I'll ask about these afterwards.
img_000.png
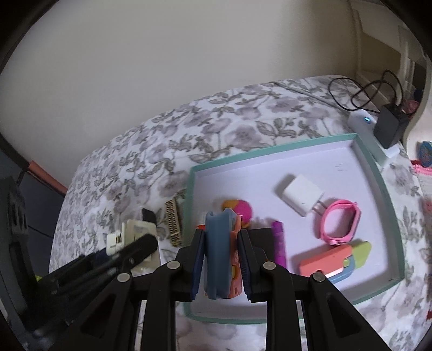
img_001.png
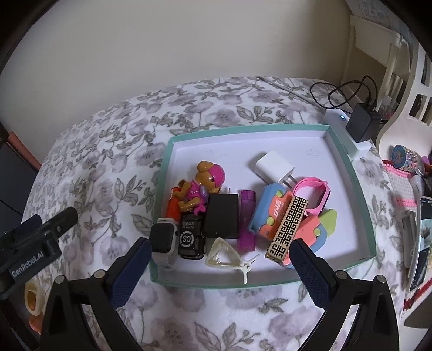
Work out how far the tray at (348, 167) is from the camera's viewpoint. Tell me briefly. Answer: 19.8 centimeters from the camera.
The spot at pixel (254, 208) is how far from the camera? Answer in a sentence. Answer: The camera is 20.6 centimeters from the spot at pixel (254, 208).
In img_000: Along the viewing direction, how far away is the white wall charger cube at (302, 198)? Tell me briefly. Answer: About 18.2 centimeters from the camera.
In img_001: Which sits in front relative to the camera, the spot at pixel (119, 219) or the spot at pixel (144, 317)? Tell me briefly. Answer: the spot at pixel (144, 317)
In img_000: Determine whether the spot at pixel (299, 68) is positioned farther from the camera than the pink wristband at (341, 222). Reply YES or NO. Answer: YES
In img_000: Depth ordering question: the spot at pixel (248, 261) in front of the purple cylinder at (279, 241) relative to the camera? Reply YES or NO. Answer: YES
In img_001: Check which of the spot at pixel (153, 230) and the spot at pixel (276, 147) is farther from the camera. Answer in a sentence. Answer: The spot at pixel (276, 147) is further away.
